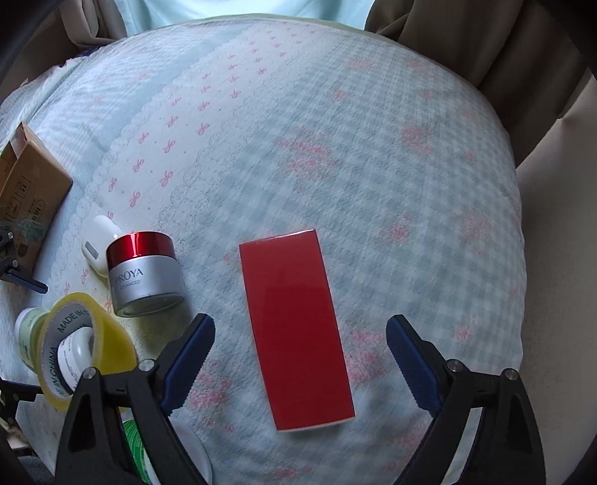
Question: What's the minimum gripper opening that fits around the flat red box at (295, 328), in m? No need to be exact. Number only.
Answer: 0.04

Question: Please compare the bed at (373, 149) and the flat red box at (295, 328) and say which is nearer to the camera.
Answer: flat red box

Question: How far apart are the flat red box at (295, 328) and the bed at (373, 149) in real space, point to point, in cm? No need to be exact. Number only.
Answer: 17

